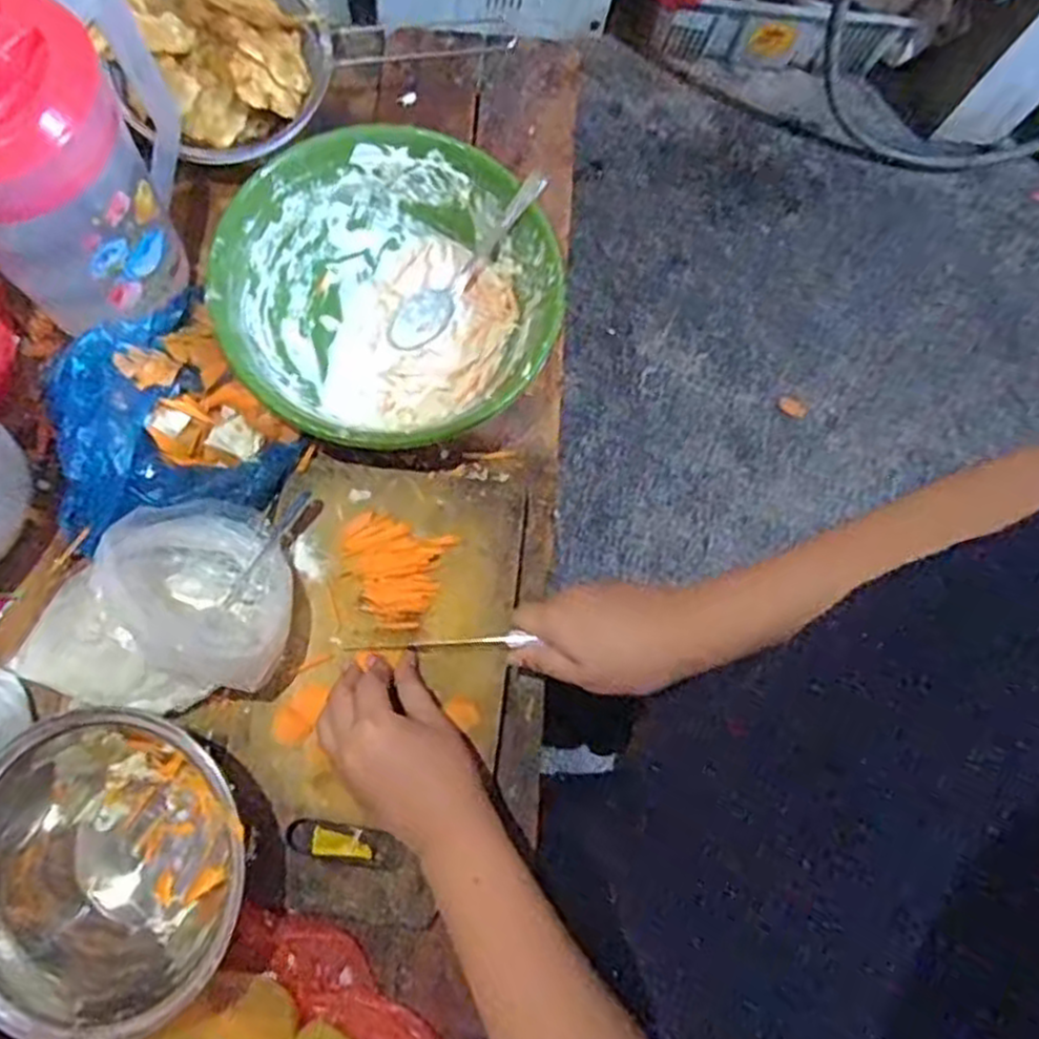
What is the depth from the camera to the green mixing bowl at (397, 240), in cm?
59.7
